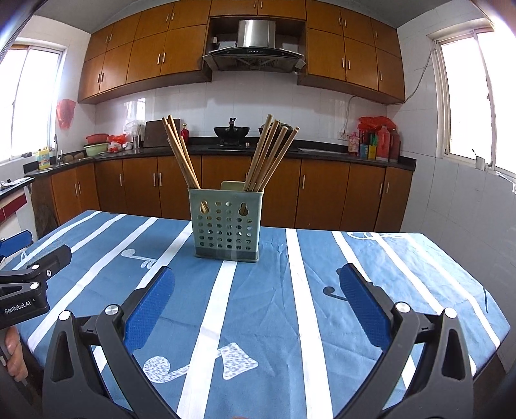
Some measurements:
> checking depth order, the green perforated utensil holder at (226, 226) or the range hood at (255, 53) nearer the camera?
the green perforated utensil holder
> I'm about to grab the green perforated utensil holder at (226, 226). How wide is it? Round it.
12 centimeters
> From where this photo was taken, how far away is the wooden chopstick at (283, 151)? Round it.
27 centimeters
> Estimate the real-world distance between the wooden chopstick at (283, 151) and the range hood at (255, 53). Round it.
150 centimeters
